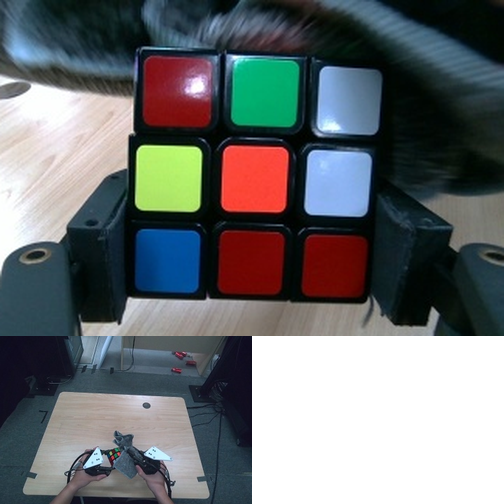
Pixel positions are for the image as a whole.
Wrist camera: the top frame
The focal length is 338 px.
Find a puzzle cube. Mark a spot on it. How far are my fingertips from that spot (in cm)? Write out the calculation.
Where the fingertips would meet: pixel (234, 208), depth ≈ 11.4 cm
Puzzle cube: pixel (253, 174), depth ≈ 8.3 cm
Ahead = object depth - fingertip depth = 8.3 - 11.4 = -3.1 cm
Right of the fingertips ≈ 0.2 cm
Down from the fingertips ≈ -1.0 cm
Straight-line distance = √(ahead² + right² + down²) = √((-3.1)² + 0.2² + (-1.0)²) = 3.3 cm
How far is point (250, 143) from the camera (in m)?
0.083
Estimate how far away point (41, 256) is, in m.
0.073
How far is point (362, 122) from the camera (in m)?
0.083
